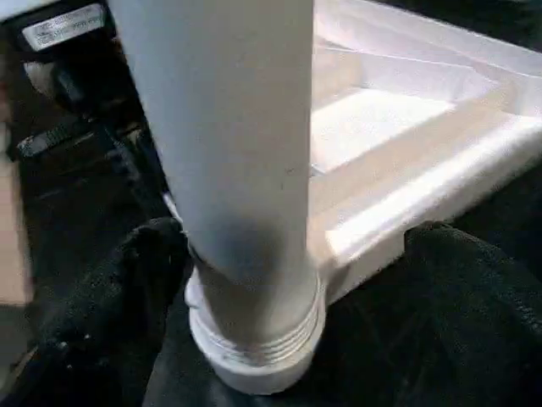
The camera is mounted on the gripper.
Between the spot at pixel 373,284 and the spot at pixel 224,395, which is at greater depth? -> spot at pixel 373,284
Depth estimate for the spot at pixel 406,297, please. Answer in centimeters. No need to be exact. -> 21
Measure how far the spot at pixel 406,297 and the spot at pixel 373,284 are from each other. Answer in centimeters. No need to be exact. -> 2
